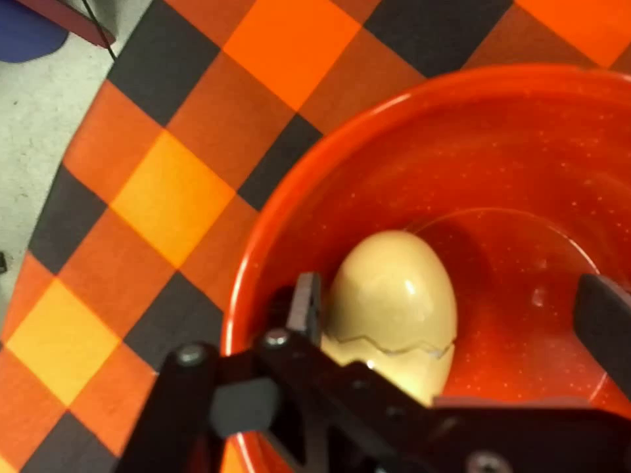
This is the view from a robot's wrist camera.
Question: Please tell me the depth of point <618, 81> as seen from the camera. [mm] Leave out the unit.
Answer: 111

Question: Say the depth of point <507, 136>. [mm] Leave out the unit.
Answer: 139

Question: Say the depth of point <131, 24>. [mm] Leave out the unit.
Answer: 944

Question: Estimate how far point <194, 64> lies from point <618, 81> in the physical scene. [mm] Leave out the unit.
Answer: 152

Question: Which of point <624, 207> or point <194, 64> is the shorter distance from the camera?
Answer: point <624, 207>

Question: Range to point <387, 246>? [mm] Leave out the unit.
Answer: 151

Question: Less than 92 mm between the lens and point <146, 208>?
Answer: No

